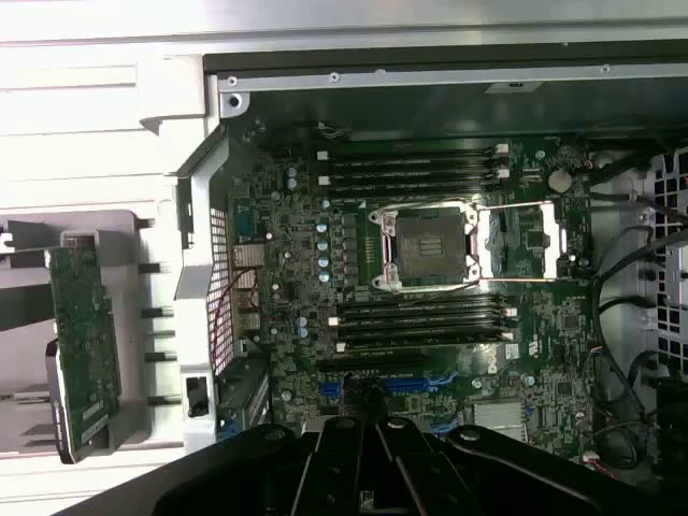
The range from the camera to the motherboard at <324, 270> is 0.358 m.
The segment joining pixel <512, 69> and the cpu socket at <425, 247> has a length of 0.170 m.
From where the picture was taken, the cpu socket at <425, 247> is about 0.358 m away.
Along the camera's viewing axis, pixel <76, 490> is 0.378 m out.
